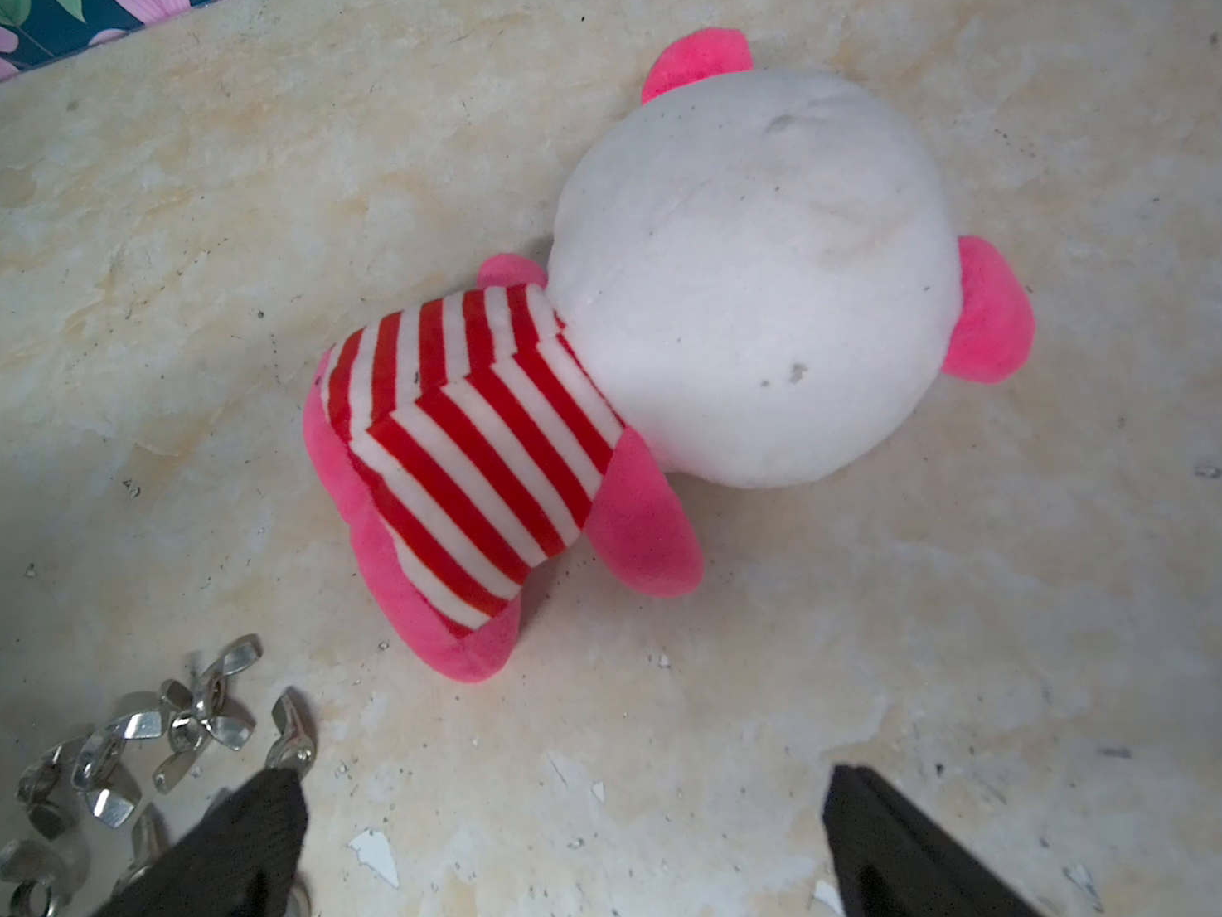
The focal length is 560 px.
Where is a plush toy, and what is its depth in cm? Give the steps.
Pixel: (752, 312)
Edges: (352, 539), (926, 153)
Span in the image = √((926 − 352)² + (539 − 153)²) = 692 px
True span ≈ 16.7 cm
Depth = focal length × true span / span in the image = 560 × 16.7 / 692 = 13.5 cm
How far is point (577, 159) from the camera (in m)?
0.239
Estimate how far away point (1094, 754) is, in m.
0.158
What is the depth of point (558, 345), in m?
0.143
